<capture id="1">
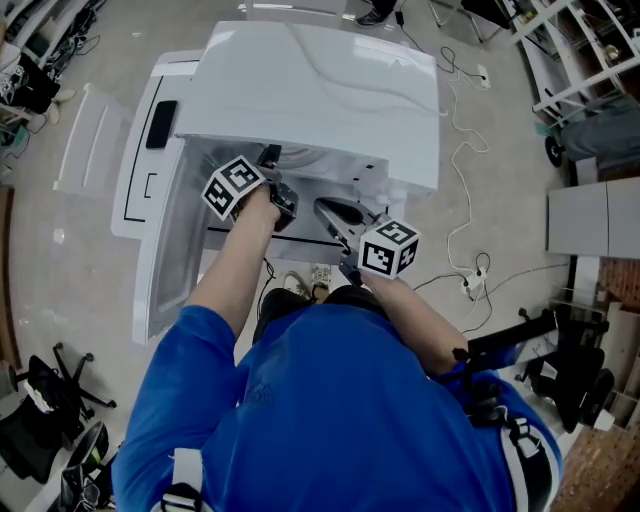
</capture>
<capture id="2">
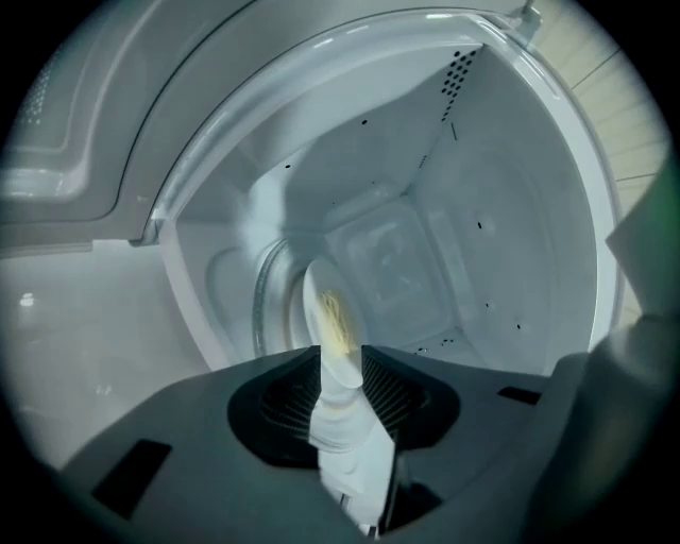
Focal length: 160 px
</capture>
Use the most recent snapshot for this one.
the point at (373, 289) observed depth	29 centimeters
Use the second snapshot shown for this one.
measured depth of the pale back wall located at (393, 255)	27 centimeters
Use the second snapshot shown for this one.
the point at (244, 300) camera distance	9 centimeters
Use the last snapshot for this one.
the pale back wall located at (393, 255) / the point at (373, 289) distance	7 centimeters
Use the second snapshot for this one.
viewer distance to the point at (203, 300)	7 centimeters
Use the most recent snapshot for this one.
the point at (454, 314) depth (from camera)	25 centimeters
